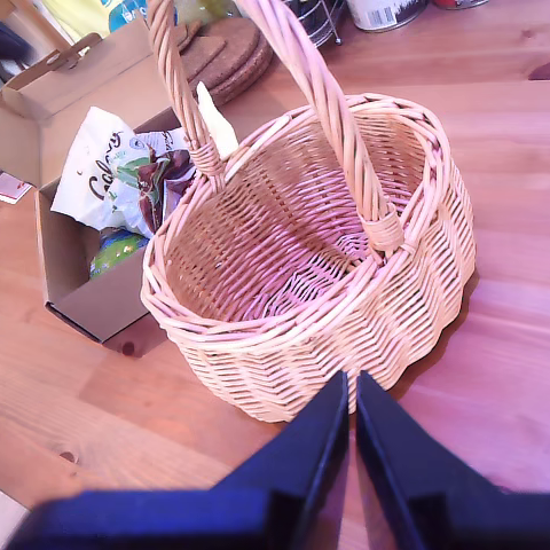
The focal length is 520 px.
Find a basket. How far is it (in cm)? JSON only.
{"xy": [427, 219], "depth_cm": 28.5}
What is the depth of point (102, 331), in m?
0.449
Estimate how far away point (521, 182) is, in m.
0.424
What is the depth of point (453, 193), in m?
0.310
